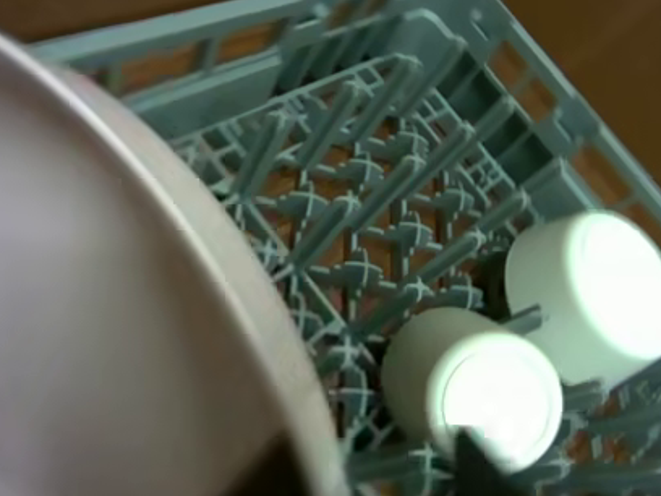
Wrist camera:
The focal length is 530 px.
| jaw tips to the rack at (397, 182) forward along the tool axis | 207 millimeters |
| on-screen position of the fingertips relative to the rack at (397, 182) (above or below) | below |
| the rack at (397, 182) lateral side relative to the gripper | right |
